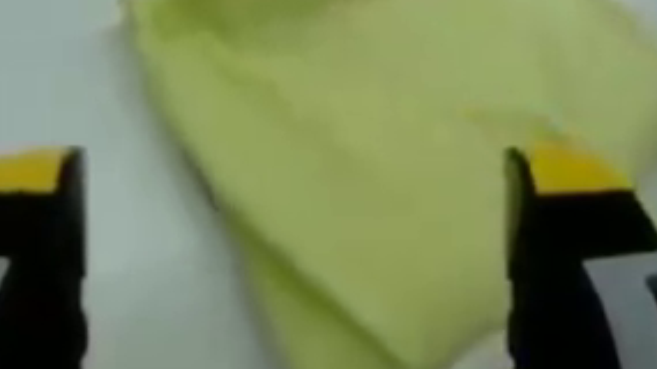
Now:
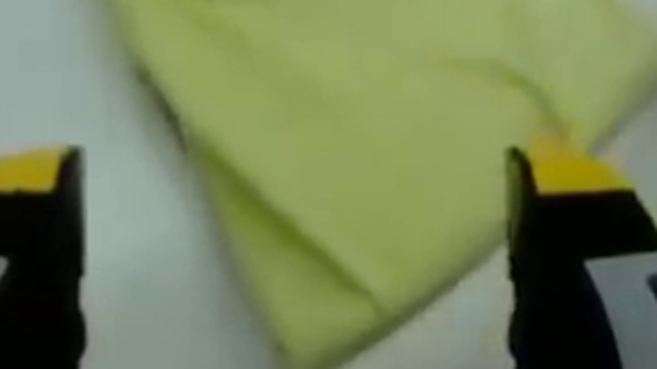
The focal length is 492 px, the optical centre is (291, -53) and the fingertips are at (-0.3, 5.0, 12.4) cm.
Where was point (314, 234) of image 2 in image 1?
[346, 301]
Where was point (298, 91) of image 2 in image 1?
[331, 150]
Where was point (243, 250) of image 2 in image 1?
[278, 325]
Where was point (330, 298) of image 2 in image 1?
[358, 361]
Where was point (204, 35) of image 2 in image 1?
[234, 90]
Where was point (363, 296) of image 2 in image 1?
[389, 358]
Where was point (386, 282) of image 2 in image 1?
[411, 342]
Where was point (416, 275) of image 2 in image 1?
[440, 334]
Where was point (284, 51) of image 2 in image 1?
[317, 108]
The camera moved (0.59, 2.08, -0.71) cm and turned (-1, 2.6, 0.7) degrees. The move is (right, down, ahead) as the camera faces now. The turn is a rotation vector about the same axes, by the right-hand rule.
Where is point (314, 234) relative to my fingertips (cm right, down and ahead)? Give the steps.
In image 1: (346, 301)
Lens distortion: too large to triangulate
Depth ≈ 14.5 cm
Right of the camera ≈ 0.8 cm
Down from the camera ≈ 9.6 cm
From the fingertips = (right, down, depth) - fingertips = (0.8, 9.6, 14.5) - (-0.3, 5.0, 12.4) = (1.1, 4.6, 2.1) cm
Between the fingers? no
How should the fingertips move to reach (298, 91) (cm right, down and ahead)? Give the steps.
In image 1: (331, 150)
Lens distortion: too large to triangulate
Depth ≈ 20.0 cm
Right of the camera = (x - centre x) × depth / focal length = (298 - 291) × 20.0 / 492 = 0.3 cm
Down from the camera = (y - centre y) × depth / focal length = (91 - (-53)) × 20.0 / 492 = 5.9 cm
From the fingertips = (right, down, depth) - fingertips = (0.3, 5.9, 20.0) - (-0.3, 5.0, 12.4) = (0.6, 0.9, 7.6) cm
Between the fingers? no
